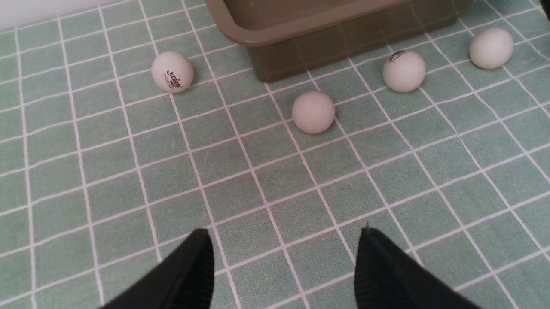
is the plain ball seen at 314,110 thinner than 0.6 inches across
no
